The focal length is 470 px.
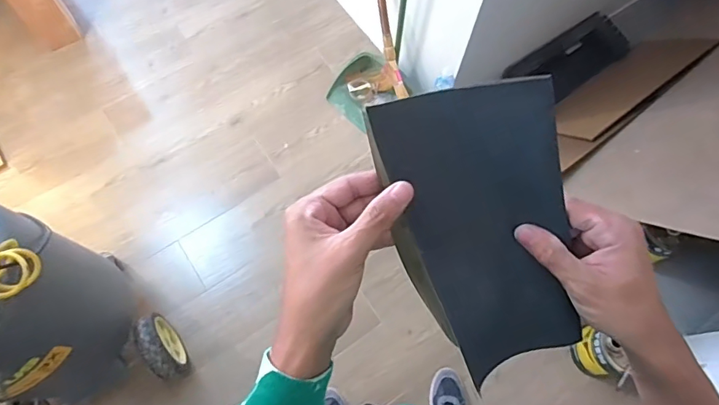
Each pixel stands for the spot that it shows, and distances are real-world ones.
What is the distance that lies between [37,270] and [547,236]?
0.81 meters

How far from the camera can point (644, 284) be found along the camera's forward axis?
1.112 feet

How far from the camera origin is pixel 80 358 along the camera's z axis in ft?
4.16

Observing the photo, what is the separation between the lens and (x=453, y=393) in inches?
53.87

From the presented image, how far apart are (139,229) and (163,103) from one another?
50.8 cm

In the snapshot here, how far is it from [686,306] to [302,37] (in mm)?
1619

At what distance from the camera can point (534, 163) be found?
33.6 cm

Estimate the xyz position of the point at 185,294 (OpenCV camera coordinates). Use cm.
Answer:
(-55.6, 29.3, 152.4)

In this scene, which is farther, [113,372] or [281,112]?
[281,112]

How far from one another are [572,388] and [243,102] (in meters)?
1.45

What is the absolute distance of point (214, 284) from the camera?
155.7cm

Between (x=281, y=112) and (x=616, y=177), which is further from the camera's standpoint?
(x=281, y=112)

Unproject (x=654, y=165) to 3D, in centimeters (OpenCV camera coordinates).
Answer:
(80.9, -10.0, 128.3)

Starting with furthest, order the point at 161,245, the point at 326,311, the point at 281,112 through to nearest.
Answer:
the point at 281,112 → the point at 161,245 → the point at 326,311

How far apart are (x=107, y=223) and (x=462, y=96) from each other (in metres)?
1.50

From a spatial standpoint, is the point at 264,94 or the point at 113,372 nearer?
the point at 113,372

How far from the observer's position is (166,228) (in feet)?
5.13

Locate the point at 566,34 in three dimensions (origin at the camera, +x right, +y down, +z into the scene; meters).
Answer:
(0.758, -0.614, 1.716)

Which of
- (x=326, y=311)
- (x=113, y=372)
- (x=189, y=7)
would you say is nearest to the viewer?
(x=326, y=311)

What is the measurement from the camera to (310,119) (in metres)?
1.72

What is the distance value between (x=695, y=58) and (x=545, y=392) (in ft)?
3.92

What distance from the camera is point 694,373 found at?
353 millimetres

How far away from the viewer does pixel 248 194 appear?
5.329 feet
